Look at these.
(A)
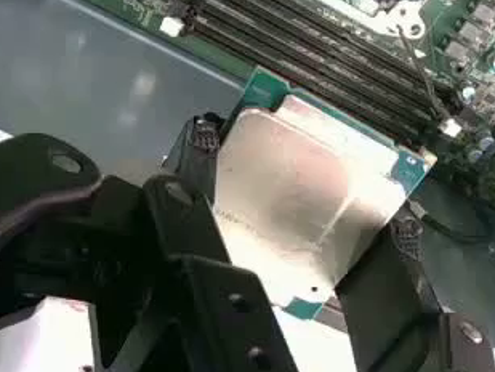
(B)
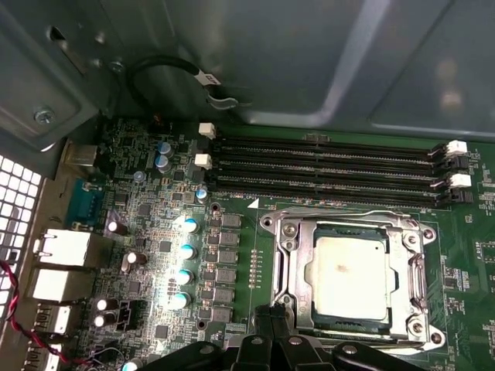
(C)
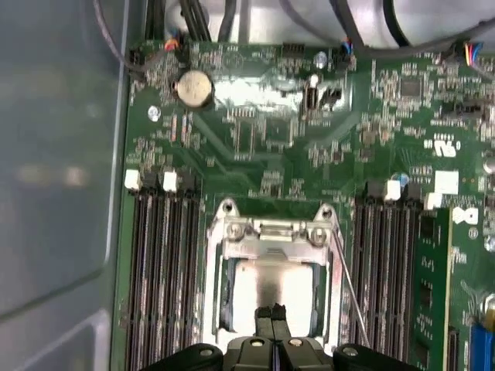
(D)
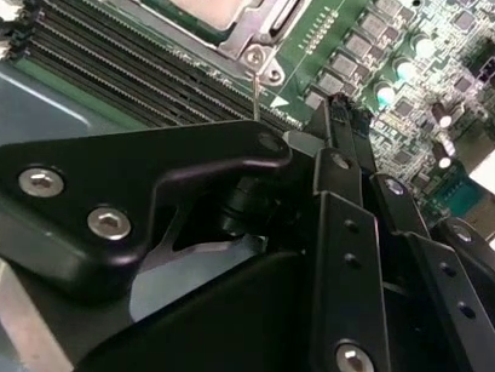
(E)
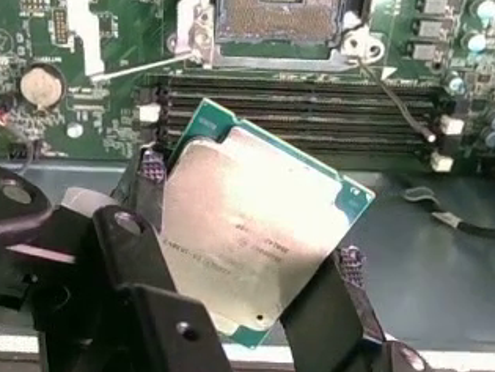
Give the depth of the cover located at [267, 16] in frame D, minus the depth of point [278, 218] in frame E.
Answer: 0.046 m
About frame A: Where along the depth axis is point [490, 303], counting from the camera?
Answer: 0.280 m
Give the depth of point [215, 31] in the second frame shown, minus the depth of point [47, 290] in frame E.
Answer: 0.029 m
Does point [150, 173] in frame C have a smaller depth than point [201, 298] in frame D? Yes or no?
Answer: no
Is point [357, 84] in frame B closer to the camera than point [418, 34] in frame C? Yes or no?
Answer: yes
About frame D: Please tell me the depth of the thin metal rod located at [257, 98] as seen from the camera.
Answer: 0.218 m
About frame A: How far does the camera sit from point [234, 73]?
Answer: 0.328 m
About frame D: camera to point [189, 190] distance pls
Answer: 0.097 m
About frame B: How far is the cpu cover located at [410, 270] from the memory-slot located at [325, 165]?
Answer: 0.076 m
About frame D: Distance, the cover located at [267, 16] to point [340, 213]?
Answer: 0.123 m
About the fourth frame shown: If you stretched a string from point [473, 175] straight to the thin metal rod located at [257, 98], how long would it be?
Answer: 0.101 m
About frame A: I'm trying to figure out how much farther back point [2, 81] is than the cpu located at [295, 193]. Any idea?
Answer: 0.083 m
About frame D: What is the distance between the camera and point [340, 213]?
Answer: 0.096 m
